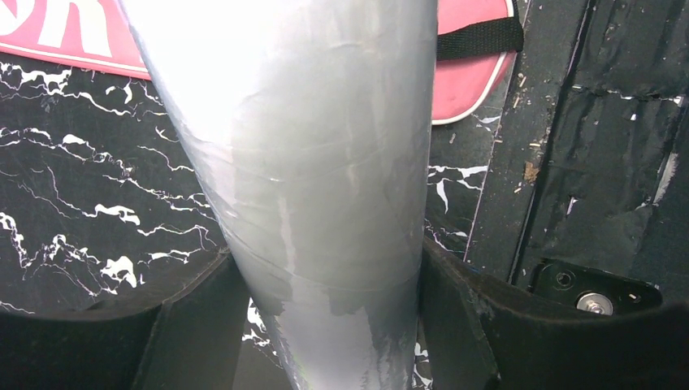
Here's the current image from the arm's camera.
you're the gripper. is the tube seen at x=292, y=79 less than 6 cm from your fingertips? Return a boolean. False
